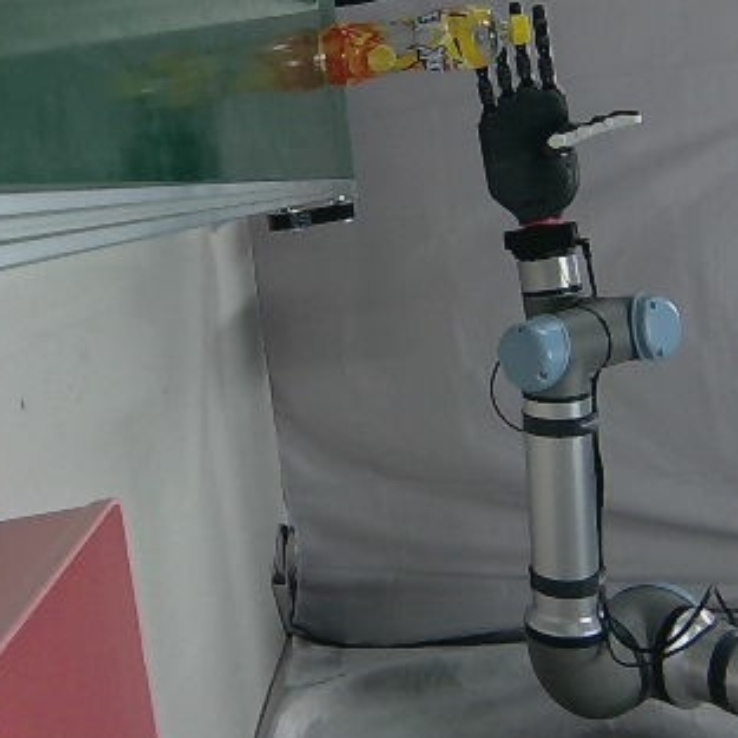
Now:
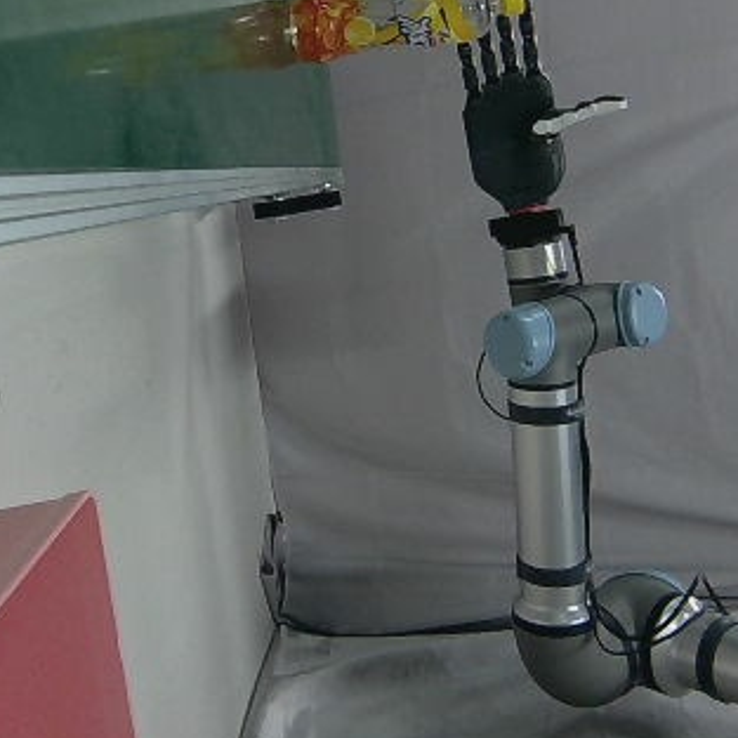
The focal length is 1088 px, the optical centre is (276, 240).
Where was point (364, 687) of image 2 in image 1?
[376, 698]
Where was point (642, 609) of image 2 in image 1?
[654, 621]
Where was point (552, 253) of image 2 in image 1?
[567, 266]
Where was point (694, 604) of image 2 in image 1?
[706, 617]
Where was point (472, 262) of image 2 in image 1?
[484, 274]
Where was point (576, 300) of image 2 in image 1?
[591, 313]
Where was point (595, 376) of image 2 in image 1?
[609, 388]
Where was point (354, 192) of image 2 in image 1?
[368, 204]
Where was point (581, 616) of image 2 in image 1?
[593, 628]
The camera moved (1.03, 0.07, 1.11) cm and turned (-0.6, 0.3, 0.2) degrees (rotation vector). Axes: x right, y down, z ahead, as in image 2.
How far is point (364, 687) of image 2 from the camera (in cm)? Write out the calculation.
Same point in image 1: (376, 698)
Lens distortion: small
Corrected for the turn = (376, 698) rotated by (0.6, -0.3, -0.2) degrees = (371, 684)
Shift in x = 371 - 364 = 7 px, too small to triangulate
Depth by eye ~ 146.6 cm
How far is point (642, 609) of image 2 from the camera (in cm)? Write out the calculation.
Same point in image 1: (654, 621)
Lens distortion: small
Corrected for the turn = (654, 621) rotated by (0.6, -0.3, -0.2) degrees = (648, 606)
Shift in x = 648 - 642 = 6 px, too small to triangulate
Depth by eye ~ 126.7 cm
